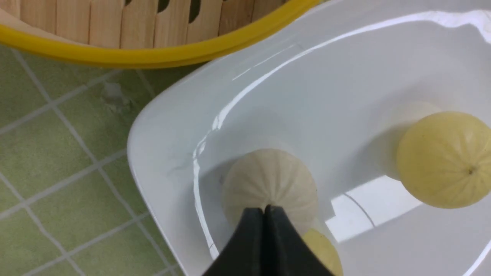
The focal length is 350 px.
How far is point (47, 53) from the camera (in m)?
0.111
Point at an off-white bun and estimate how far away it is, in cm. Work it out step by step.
Pixel: (268, 180)
Edges: (221, 186), (317, 194)
Size in the image = sqrt((317 - 221)**2 + (194 - 186)**2) = 96 px
Physical size ~ 5.0 cm
Depth = focal length * physical size / size in the image = 350 * 5.0 / 96 = 18.2 cm
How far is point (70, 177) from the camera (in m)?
0.193
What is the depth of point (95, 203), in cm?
19.9
